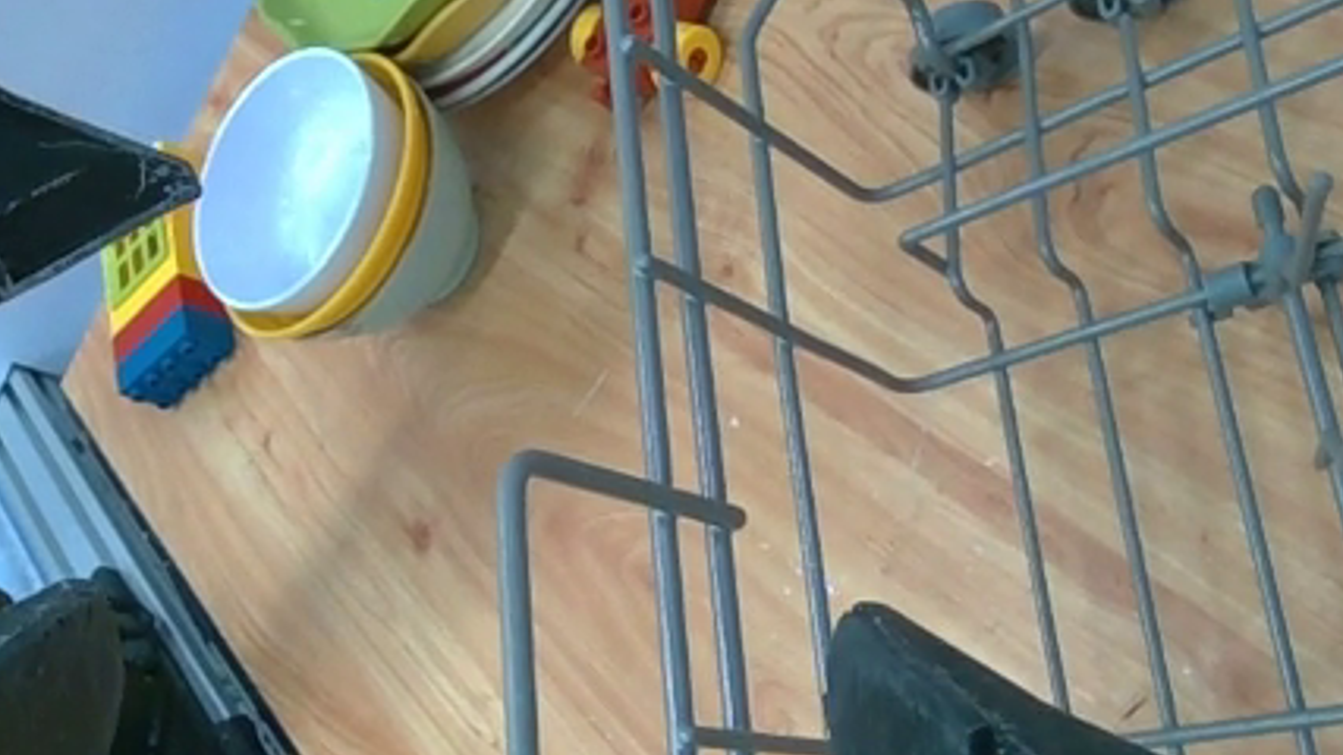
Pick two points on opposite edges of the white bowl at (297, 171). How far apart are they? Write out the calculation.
Real span ≈ 10.9 cm
Edge pixels: (261, 312), (330, 50)
Span in the image = √((330 − 261)² + (312 − 50)²) = 271 px
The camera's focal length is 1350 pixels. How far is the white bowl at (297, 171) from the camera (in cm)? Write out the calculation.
Distance from the camera = focal length × real span / span in the image = 1350 × 10.9 / 271 = 54.3 cm
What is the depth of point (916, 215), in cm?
44.9
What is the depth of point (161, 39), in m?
0.819
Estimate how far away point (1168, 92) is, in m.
0.398
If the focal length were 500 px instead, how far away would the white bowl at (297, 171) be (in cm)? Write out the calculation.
Distance from the camera = focal length × real span / span in the image = 500 × 10.9 / 271 = 20.1 cm
